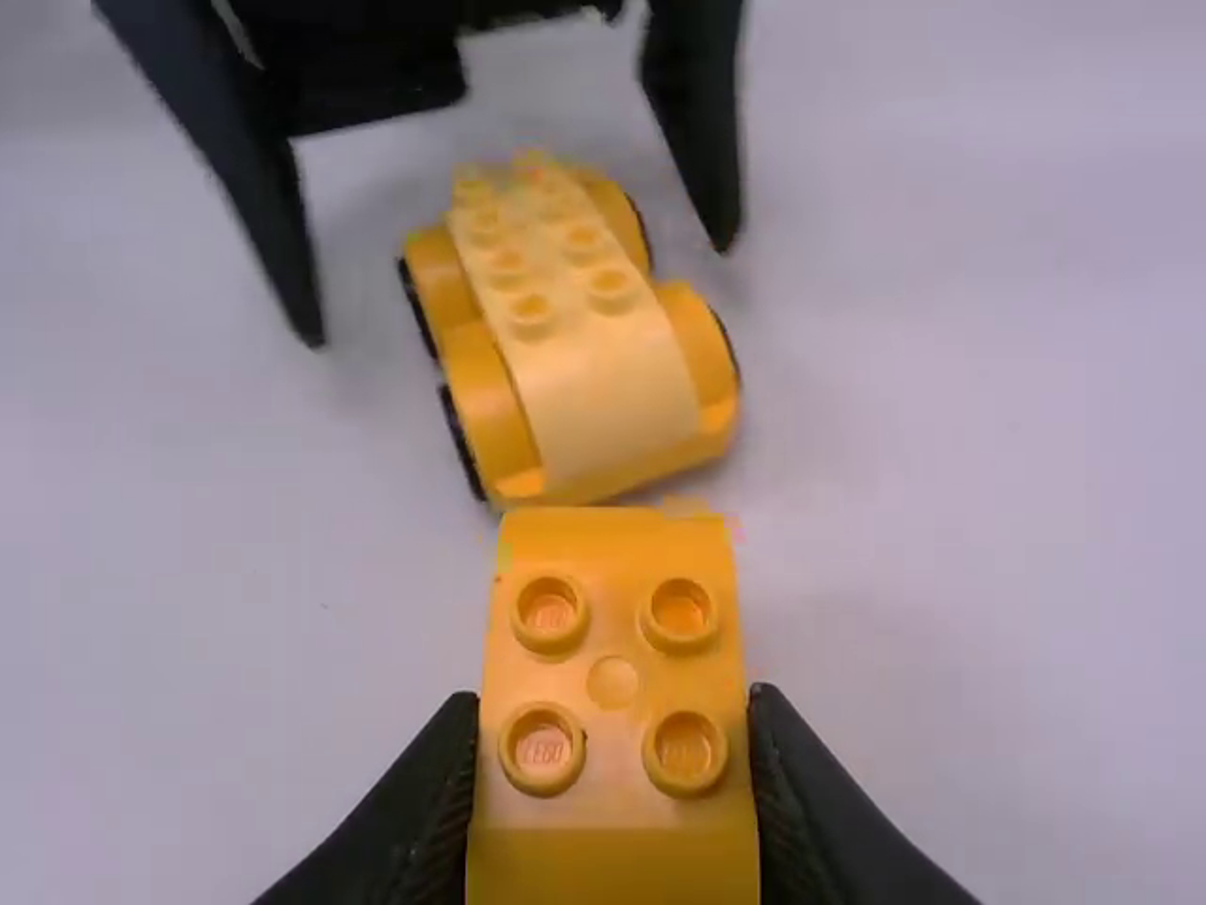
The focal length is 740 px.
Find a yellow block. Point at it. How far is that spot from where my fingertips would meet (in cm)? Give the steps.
Where the fingertips would meet: at (610, 732), depth ~ 9.5 cm
Yellow block: at (613, 792), depth ~ 8.3 cm
Forward = object depth - fingertip depth = 8.3 - 9.5 = -1.2 cm
Right of the fingertips ~ 0.0 cm
Down from the fingertips ~ 0.3 cm
Straight-line distance = sqrt(forward**2 + right**2 + down**2) = sqrt((-1.2)**2 + 0.0**2 + 0.3**2) = 1.2 cm
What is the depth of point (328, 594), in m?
0.16
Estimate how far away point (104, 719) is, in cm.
14.6
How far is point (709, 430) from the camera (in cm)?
14.3
